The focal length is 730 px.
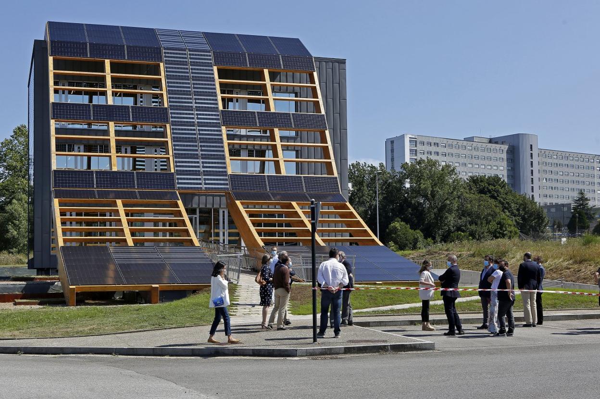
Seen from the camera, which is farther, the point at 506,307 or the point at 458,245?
the point at 458,245

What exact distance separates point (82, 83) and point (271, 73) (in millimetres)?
10133

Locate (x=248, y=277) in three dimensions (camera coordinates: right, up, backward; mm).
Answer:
(-1983, -2997, -27938)

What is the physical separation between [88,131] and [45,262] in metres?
6.63

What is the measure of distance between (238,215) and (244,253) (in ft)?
8.54

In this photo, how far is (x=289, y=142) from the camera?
3891cm

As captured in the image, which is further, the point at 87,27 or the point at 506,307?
the point at 87,27

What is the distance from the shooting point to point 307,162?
126 ft

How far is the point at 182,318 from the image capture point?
1931cm

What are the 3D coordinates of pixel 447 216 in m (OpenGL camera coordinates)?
(15.93, -1.85, -78.75)

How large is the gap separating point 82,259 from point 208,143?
36.4ft

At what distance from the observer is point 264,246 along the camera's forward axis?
29938mm

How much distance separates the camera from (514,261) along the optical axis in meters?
36.1

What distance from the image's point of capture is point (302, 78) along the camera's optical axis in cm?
4059

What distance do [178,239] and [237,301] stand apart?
8.23 meters

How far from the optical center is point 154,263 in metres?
26.9

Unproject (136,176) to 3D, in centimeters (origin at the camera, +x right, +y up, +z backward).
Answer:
(-752, 107, -3356)

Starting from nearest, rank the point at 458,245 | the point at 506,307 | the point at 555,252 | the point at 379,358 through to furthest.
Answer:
the point at 379,358 < the point at 506,307 < the point at 555,252 < the point at 458,245

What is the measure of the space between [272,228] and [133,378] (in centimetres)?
2111

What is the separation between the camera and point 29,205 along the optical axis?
38344mm

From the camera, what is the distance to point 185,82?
123 feet

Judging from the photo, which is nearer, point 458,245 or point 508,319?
point 508,319

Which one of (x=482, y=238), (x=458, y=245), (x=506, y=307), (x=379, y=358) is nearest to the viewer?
(x=379, y=358)
